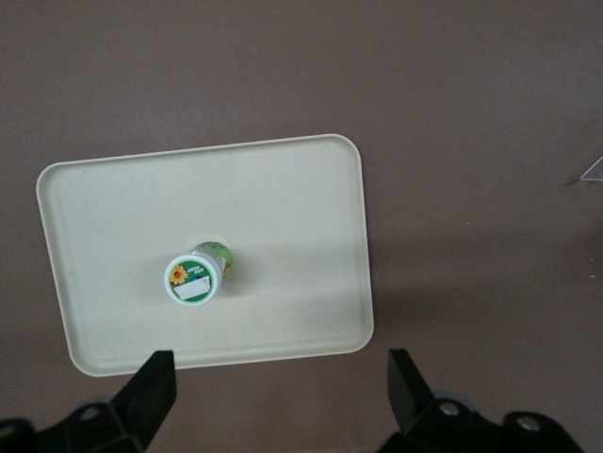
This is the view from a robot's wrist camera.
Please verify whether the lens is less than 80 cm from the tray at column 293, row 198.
Yes.
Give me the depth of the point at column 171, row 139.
~42.6 cm.
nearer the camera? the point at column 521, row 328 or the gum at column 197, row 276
The gum at column 197, row 276.
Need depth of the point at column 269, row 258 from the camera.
~44.4 cm.
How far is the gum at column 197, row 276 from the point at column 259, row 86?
~22.8 cm.
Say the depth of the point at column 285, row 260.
~44.4 cm.
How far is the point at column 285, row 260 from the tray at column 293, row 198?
~7.6 cm.
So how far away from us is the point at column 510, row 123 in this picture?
~42.7 cm.
